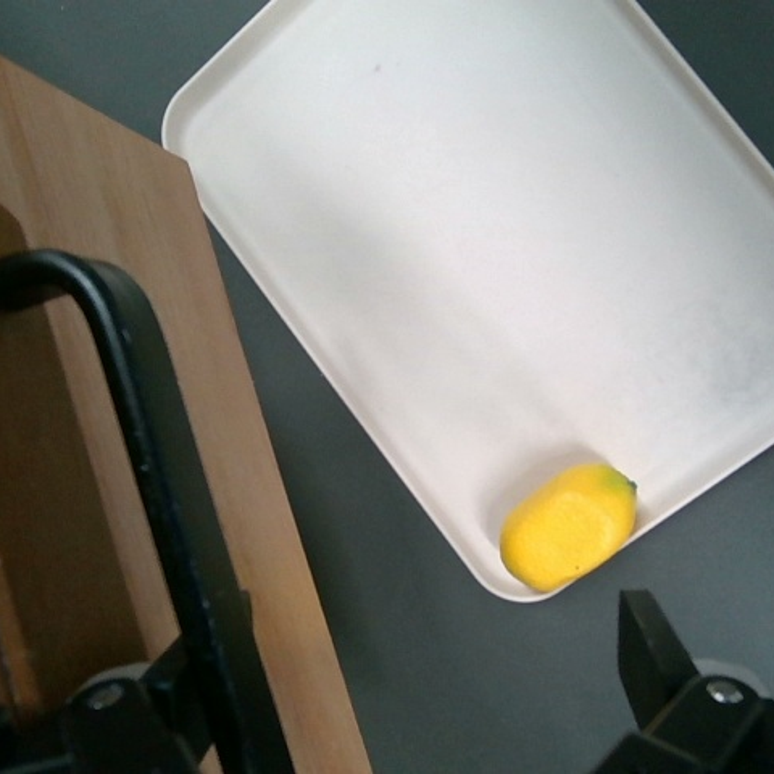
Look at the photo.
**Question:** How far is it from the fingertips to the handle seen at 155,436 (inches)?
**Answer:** Estimated at 3.1 inches.

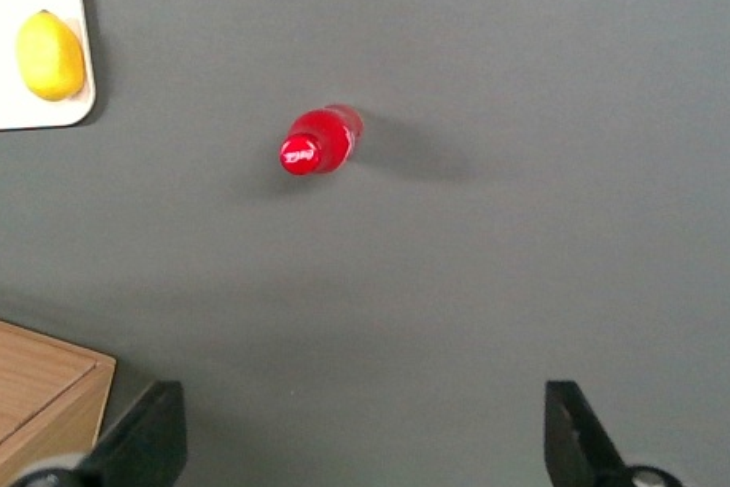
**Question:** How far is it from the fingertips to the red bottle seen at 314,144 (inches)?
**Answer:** Estimated at 11.3 inches.

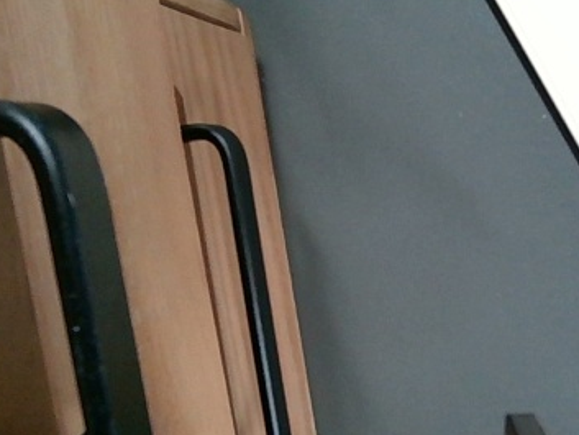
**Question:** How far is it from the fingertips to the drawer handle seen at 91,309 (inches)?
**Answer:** Estimated at 2.5 inches.

